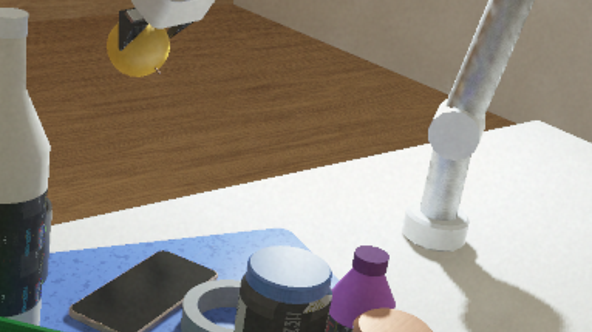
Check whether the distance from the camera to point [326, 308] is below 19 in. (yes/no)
no
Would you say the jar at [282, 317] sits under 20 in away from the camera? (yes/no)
no
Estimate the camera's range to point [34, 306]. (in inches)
It's 33.7 in away.
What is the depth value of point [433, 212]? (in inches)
45.6 in, roughly.
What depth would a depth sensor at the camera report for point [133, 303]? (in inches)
Roughly 37.1 in from the viewpoint.
